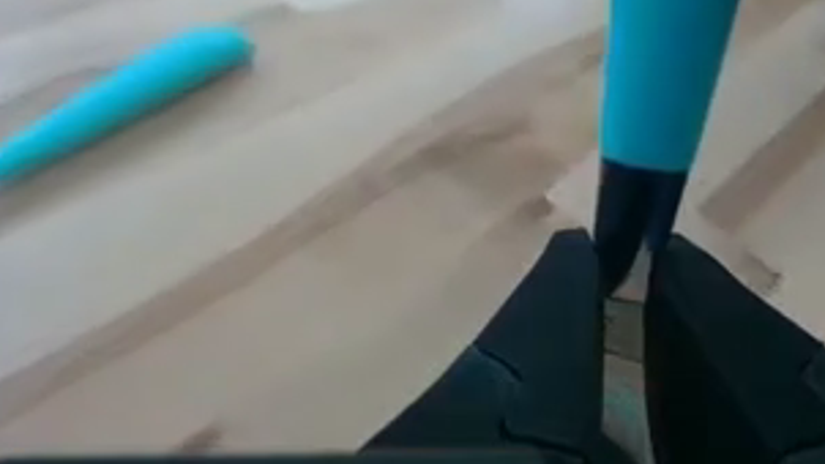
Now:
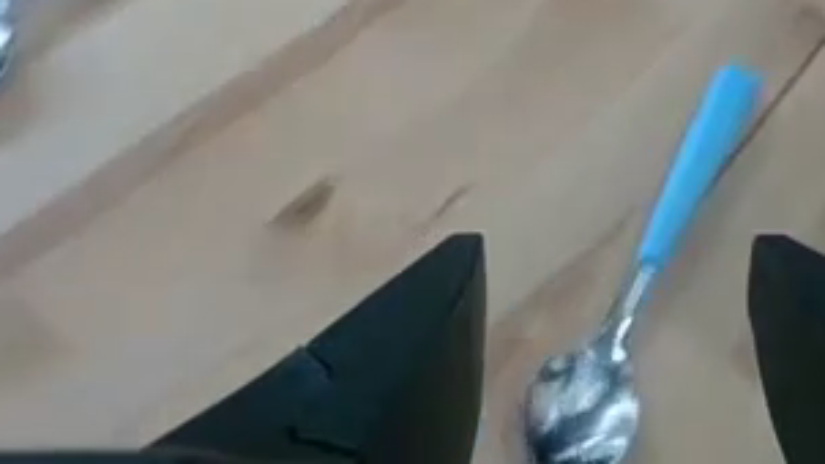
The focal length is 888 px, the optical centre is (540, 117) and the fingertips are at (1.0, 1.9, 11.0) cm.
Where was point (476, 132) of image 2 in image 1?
[393, 375]
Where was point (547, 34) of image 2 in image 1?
[479, 270]
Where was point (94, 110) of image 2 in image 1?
out of view
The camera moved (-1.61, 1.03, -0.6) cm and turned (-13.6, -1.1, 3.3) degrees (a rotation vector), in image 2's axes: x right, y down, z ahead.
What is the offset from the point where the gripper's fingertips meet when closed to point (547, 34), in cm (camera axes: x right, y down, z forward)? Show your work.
Same point in image 1: (479, 270)
Lens distortion: small
Without the rotation = (479, 270) rotated by (13.6, 1.1, -3.3) degrees = (500, 60)
Parallax in x = 500 − 547 = -47 px
Pixels from centre = 500 − 540 = -40 px
Depth = (focal length × move right − pixels from centre × move ahead) ÷ parallax = (888 × (-1.61) − (-40) × (-0.6)) ÷ (-47) = (-1429.68 − 24) ÷ (-47) = -1453.68 ÷ (-47) = 30.9 cm
Right of the camera = (x − centre x) × depth ÷ focal length = (547 − 540) × 30.9 ÷ 888 = 0.2 cm
Down from the camera = (y − centre y) × depth ÷ focal length = (34 − 117) × 30.9 ÷ 888 = -2.9 cm
From the fingertips = (right, down, depth) − fingertips = (0.2, -2.9, 30.9) − (1.0, 1.9, 11.0) = (-0.8, -4.8, 19.9) cm
Between the fingers? no
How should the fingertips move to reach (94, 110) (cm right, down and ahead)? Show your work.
Same point in image 1: out of view, so can't triangulate
Estimated depth ≈ 25.1 cm
Right of the camera = (x − centre x) × depth ÷ focal length = (94 − 540) × 25.1 ÷ 888 = -12.6 cm
Down from the camera = (y − centre y) × depth ÷ focal length = (110 − 117) × 25.1 ÷ 888 = -0.2 cm
From the fingertips = (right, down, depth) − fingertips = (-12.6, -0.2, 25.1) − (1.0, 1.9, 11.0) = (-13.6, -2.1, 14.1) cm
Between the fingers? no
